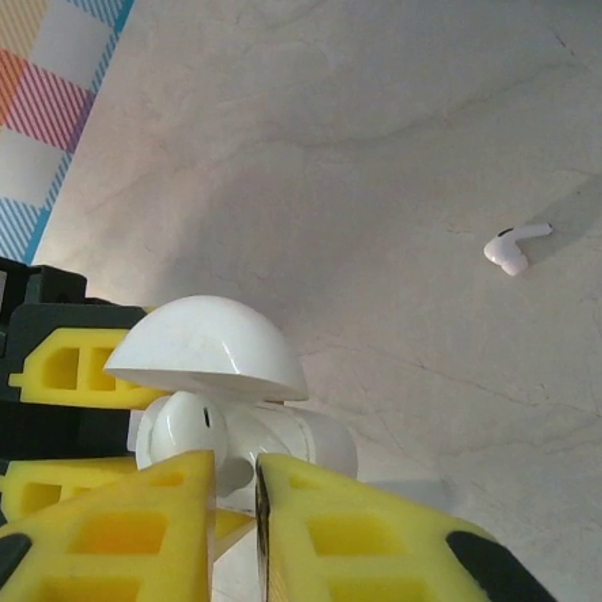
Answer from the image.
Query: Facing the lens head-on, would the earbud at x=188, y=427 be off to your right or left? Return JSON.
Result: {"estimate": "right"}
Query: Would cropping away the right half of this picture keep the earbud at x=188, y=427 in view? Return JSON.
Result: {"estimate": "yes"}
Query: To move the lid at x=208, y=351 away from the middle of the image, do I slide it left or right? Return JSON.
Result: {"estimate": "left"}
